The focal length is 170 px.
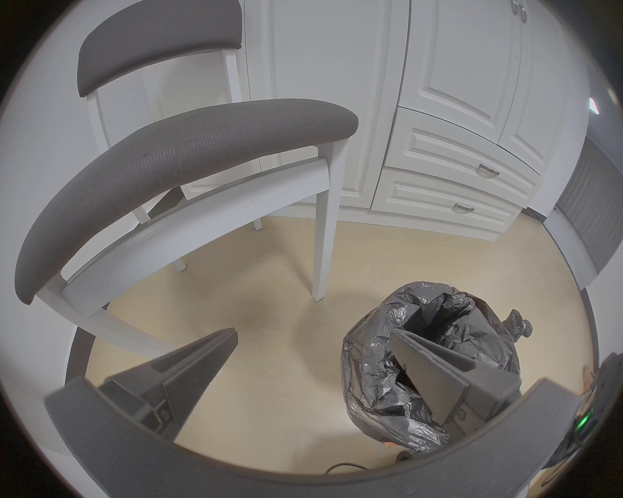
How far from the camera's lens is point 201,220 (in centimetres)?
12.2

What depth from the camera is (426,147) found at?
1.296 feet

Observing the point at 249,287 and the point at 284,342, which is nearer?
the point at 284,342

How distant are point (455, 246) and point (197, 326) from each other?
1.019m

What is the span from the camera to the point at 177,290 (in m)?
0.466

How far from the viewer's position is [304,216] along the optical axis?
69.1cm

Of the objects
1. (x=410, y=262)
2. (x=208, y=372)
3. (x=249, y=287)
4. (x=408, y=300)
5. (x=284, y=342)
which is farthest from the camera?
(x=410, y=262)

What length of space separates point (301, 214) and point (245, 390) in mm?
618

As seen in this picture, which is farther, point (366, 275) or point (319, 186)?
point (366, 275)

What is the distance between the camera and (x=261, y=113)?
0.318 feet

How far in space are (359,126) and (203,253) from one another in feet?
2.206

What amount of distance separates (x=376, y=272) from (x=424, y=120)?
0.485 m

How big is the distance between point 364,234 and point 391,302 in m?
0.456

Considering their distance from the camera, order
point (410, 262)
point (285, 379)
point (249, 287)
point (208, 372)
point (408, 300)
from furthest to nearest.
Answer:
point (410, 262)
point (249, 287)
point (285, 379)
point (408, 300)
point (208, 372)

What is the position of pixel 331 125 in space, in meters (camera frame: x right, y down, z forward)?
(0.017, -0.104, 0.121)

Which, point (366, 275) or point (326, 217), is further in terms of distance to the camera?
point (366, 275)

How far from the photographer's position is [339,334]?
40.6cm

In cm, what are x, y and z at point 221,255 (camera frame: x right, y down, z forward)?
(-32.4, 2.2, 56.3)

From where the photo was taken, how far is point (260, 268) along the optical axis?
53.3 cm

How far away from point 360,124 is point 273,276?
518 mm

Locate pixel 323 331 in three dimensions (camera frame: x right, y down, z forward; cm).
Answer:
(3.4, 21.2, 41.2)

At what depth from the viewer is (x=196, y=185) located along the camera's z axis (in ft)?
1.931

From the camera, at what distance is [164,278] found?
0.489 metres
